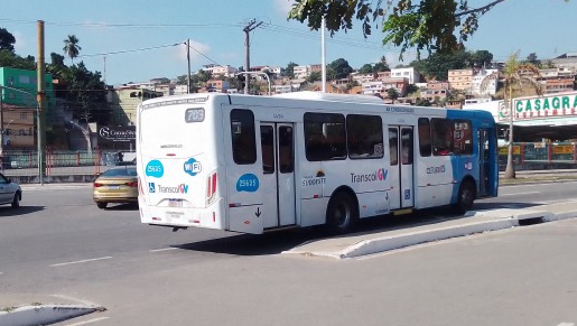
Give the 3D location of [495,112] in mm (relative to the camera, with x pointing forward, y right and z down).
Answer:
(54209, 16711, -4065)

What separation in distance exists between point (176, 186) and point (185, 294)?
13.2 feet

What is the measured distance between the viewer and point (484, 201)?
23.8 m

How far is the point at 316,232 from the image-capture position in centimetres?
1540

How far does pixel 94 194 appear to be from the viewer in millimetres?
22420

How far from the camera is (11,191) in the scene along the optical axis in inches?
907

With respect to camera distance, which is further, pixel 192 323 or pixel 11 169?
pixel 11 169

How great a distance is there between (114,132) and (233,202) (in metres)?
64.9

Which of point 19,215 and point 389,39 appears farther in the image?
point 19,215

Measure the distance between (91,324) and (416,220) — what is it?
11573mm

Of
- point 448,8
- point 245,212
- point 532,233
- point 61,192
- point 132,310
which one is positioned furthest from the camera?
point 61,192

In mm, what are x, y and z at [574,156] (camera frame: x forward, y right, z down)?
(50238, 21420, -506)

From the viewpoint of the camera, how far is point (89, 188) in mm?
35393

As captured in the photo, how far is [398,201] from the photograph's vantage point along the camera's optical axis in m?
16.2

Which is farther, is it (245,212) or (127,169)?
(127,169)

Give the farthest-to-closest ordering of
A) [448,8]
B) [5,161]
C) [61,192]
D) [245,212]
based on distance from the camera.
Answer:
[5,161]
[61,192]
[245,212]
[448,8]

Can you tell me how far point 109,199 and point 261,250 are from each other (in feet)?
34.1

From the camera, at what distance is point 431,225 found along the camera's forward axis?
15.4 meters

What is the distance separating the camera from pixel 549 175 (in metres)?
43.2

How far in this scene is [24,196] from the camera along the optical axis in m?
29.5

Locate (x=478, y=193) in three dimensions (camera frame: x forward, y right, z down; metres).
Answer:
(19.56, 5.55, 0.88)

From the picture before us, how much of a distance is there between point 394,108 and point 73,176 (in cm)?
3037

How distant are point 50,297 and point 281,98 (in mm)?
6628
